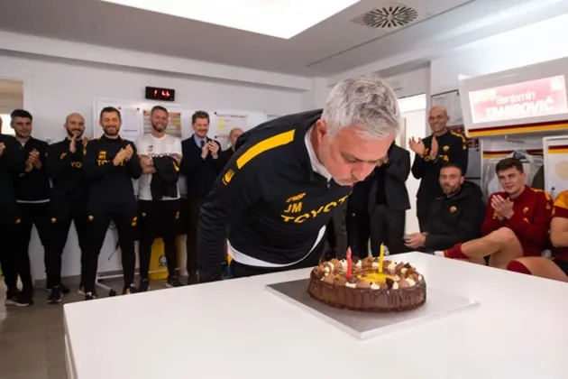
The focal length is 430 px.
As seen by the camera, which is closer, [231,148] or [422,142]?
[422,142]

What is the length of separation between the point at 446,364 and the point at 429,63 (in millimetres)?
4308

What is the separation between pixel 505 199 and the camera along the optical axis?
9.74ft

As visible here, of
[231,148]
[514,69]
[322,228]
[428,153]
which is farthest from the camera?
[231,148]

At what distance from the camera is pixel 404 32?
3.86 m

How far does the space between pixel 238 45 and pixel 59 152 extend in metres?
1.93

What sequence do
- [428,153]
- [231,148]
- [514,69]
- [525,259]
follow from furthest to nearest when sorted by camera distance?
[231,148], [428,153], [514,69], [525,259]

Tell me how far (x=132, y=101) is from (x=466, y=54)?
133 inches

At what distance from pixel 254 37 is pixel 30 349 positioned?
3018 millimetres

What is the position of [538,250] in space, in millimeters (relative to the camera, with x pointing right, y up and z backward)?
(1704, -407, -2869)

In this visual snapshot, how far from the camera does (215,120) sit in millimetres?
5008

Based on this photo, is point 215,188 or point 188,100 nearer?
point 215,188

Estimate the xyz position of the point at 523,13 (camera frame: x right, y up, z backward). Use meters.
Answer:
(1.85, 1.36, -3.31)

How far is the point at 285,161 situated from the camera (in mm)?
1317

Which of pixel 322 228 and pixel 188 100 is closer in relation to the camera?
pixel 322 228

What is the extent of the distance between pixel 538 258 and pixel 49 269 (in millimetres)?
3798

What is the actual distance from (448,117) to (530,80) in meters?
1.06

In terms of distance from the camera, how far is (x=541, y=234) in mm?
2816

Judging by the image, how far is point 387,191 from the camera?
381 cm

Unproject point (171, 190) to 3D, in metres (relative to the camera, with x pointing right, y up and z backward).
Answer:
(-1.07, -0.01, -4.08)

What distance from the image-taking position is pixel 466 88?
3479 millimetres

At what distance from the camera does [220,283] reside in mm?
1251

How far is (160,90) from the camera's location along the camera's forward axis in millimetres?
4703
